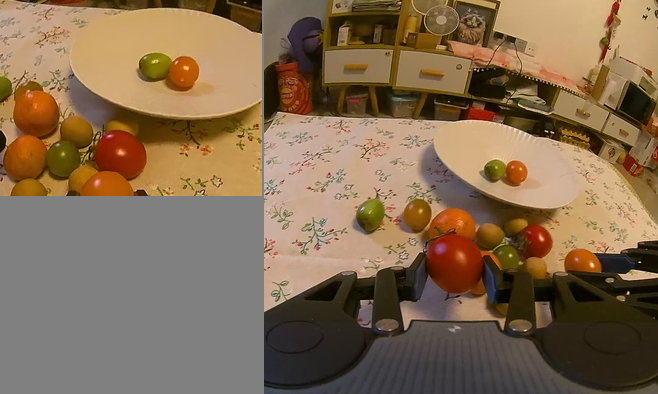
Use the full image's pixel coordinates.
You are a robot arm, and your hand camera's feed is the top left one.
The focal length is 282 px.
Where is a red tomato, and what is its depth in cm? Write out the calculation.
Location: (120, 154)
Edges: (96, 146), (146, 161)
Apparent span = √((146 − 96)² + (161 − 146)²) = 52 px
Actual span ≈ 3.8 cm
Depth = focal length × actual span ÷ apparent span = 282 × 3.8 ÷ 52 = 20.6 cm
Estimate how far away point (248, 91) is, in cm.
22.4
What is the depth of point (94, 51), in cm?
29.2
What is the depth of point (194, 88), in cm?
27.2
